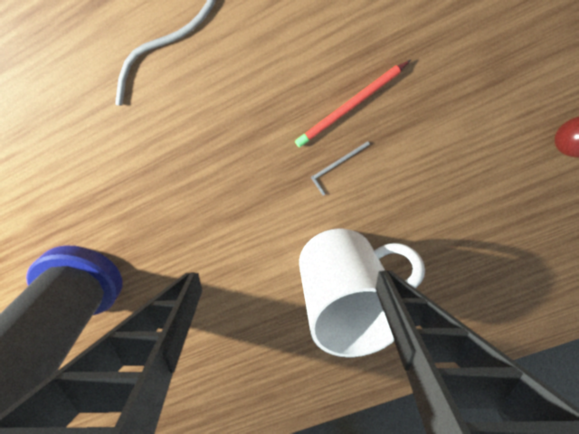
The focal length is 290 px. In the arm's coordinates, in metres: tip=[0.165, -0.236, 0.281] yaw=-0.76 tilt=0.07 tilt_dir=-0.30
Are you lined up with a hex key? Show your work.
Hex key: pixel (334, 165)
Spot straight below the gripper: (273, 138)
Gap right in the image ≈ 0.059 m
Gap up in the image ≈ -0.026 m
Image right, in the arm's axes = (cos(yaw), sin(yaw)) = (cos(-0.76), sin(-0.76)) = (0.725, -0.689)
Image up, in the arm's axes = (-sin(yaw), cos(yaw)) = (0.689, 0.725)
Move = gap right × image right + gap up × image up = 0.059 × (0.725, -0.689) + (-0.026) × (0.689, 0.725) = (0.025, -0.060) m
Target = tip + move = (0.165, -0.236) + (0.025, -0.060) = (0.190, -0.296) m
Distance to move = √(0.025² + (-0.060)²) = 0.065 m
Lined up (within 0.02 m)? 0.065 ≥ 0.02, so no
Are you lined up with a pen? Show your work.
Pen: pixel (352, 103)
Spot straight below the gripper: (273, 138)
Gap right in the image ≈ 0.072 m
Gap up in the image ≈ 0.032 m
Image right, in the arm's axes = (cos(yaw), sin(yaw)) = (cos(-0.76), sin(-0.76)) = (0.725, -0.689)
Image up, in the arm's axes = (-sin(yaw), cos(yaw)) = (0.689, 0.725)
Move = gap right × image right + gap up × image up = 0.072 × (0.725, -0.689) + 0.032 × (0.689, 0.725) = (0.074, -0.026) m
Target = tip + move = (0.165, -0.236) + (0.074, -0.026) = (0.239, -0.262) m
Distance to move = √(0.074² + (-0.026)²) = 0.078 m
Lined up (within 0.02 m)? 0.078 ≥ 0.02, so no
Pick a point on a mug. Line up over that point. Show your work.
Mug: pixel (343, 274)
Spot straight below the gripper: (273, 138)
Gap right in the image ≈ 0.059 m
Gap up in the image ≈ -0.105 m
Image right, in the arm's axes = (cos(yaw), sin(yaw)) = (cos(-0.76), sin(-0.76)) = (0.725, -0.689)
Image up, in the arm's axes = (-sin(yaw), cos(yaw)) = (0.689, 0.725)
Move = gap right × image right + gap up × image up = 0.059 × (0.725, -0.689) + (-0.105) × (0.689, 0.725) = (-0.030, -0.117) m
Target = tip + move = (0.165, -0.236) + (-0.030, -0.117) = (0.135, -0.353) m
Distance to move = √((-0.030)² + (-0.117)²) = 0.121 m
Lined up before moving (within 0.02 m)? 0.121 ≥ 0.02, so no
